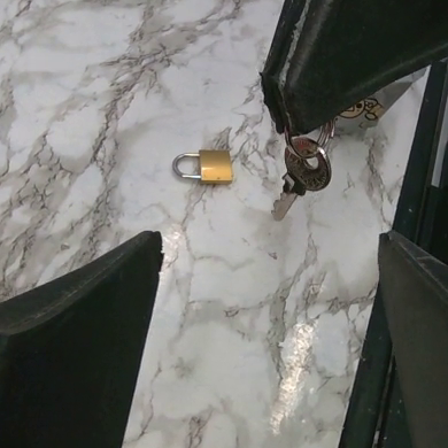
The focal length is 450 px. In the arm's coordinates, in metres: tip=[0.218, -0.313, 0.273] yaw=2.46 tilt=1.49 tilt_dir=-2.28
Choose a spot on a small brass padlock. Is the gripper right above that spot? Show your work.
Small brass padlock: pixel (217, 172)
Spot straight below the gripper: (268, 243)
Offset right in the picture ≈ 0.003 m
Offset up in the picture ≈ 0.197 m
Picture right, in the arm's axes = (cos(yaw), sin(yaw)) = (cos(2.46), sin(2.46)) = (-0.777, 0.630)
Picture up, in the arm's axes = (-sin(yaw), cos(yaw)) = (-0.630, -0.777)
Move = offset right · picture right + offset up · picture up = 0.003 · (-0.777, 0.630) + 0.197 · (-0.630, -0.777) = (-0.126, -0.151) m
New position = tip + move = (0.218, -0.313) + (-0.126, -0.151) = (0.092, -0.464) m
Distance to move = √((-0.126)² + (-0.151)²) = 0.197 m
Lined up (within 0.02 m)? 0.197 ≥ 0.02, so no
